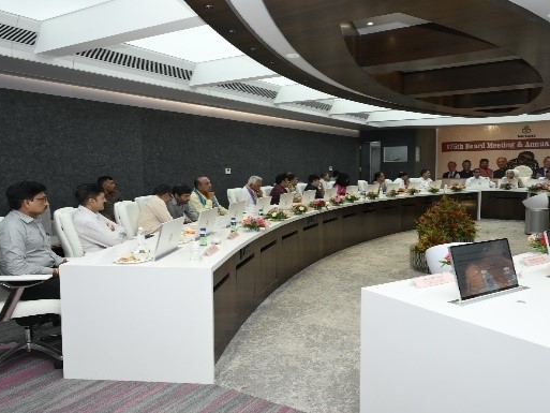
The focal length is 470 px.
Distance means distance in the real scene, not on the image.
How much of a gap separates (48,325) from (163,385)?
1.82m

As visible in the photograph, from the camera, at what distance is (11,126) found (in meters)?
6.62

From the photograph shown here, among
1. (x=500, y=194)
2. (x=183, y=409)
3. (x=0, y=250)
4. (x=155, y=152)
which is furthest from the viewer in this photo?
(x=500, y=194)

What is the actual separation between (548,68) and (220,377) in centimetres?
476

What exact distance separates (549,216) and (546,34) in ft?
25.4

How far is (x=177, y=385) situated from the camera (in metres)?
3.15

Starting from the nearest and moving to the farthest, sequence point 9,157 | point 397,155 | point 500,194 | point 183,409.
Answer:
point 183,409 → point 9,157 → point 500,194 → point 397,155

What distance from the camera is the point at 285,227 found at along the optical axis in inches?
230

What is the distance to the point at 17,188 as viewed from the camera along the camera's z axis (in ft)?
11.5

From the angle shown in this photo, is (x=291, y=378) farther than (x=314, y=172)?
No

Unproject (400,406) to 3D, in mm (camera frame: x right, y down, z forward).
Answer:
(607, 964, 2239)

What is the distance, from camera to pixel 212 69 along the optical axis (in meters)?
7.41

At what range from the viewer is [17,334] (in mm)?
4148

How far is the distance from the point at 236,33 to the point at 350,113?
325 inches

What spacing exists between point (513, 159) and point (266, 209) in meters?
12.8

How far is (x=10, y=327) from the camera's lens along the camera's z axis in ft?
14.1

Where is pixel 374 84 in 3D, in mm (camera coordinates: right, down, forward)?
(1349, -1653, 6269)

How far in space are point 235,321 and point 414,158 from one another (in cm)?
1309

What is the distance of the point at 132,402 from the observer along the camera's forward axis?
115 inches

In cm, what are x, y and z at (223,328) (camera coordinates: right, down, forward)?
(-39, 94, 356)

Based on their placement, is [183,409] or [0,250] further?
[0,250]

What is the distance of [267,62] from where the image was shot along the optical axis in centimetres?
517
